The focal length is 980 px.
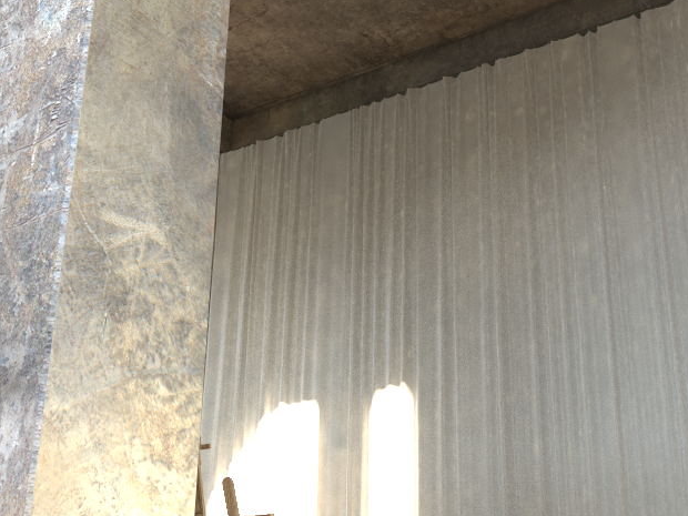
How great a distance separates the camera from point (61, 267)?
110 inches

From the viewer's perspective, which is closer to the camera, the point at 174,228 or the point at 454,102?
the point at 174,228

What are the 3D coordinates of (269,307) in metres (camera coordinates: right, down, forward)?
(-1.05, 0.71, 13.83)

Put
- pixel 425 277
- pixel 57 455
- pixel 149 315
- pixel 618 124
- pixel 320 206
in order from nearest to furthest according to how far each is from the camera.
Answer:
pixel 57 455 → pixel 149 315 → pixel 618 124 → pixel 425 277 → pixel 320 206

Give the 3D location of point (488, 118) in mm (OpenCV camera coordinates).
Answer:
(1891, -1811, 12790)

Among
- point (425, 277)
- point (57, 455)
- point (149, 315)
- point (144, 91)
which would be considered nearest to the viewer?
point (57, 455)

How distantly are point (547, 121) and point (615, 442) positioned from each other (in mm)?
4217

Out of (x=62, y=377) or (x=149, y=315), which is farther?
(x=149, y=315)

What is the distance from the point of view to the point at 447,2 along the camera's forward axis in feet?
43.0

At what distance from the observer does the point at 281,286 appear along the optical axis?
45.7 feet

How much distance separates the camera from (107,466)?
2748 mm

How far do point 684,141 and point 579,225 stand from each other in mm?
1504

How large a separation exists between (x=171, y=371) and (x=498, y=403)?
8.72 meters

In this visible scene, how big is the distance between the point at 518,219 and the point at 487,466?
10.1 ft

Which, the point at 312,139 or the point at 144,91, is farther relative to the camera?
the point at 312,139

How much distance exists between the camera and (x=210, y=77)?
3541mm

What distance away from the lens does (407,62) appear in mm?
14217

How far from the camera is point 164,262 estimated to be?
3132 mm

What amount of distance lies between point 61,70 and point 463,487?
8930 mm

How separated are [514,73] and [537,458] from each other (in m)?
5.10

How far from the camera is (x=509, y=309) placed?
38.3ft

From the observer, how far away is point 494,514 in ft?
35.5

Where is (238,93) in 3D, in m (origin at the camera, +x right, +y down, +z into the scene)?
(-1.60, -2.48, 15.26)
